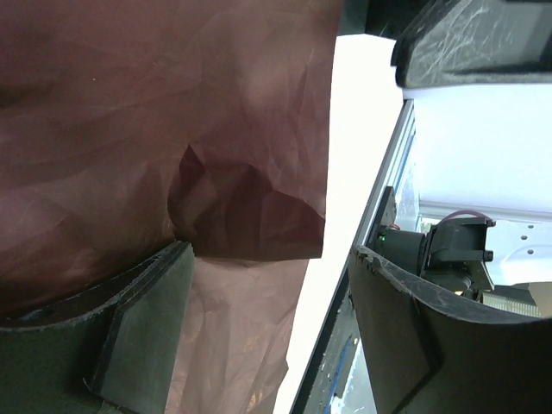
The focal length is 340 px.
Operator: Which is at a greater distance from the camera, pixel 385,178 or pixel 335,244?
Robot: pixel 385,178
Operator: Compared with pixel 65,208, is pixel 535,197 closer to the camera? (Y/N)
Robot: N
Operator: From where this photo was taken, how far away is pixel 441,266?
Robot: ~0.417 metres
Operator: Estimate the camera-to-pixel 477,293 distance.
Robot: ~0.408 metres
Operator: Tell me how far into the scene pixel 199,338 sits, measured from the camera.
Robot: ~0.158 metres
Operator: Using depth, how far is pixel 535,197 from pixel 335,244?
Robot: ~0.572 metres
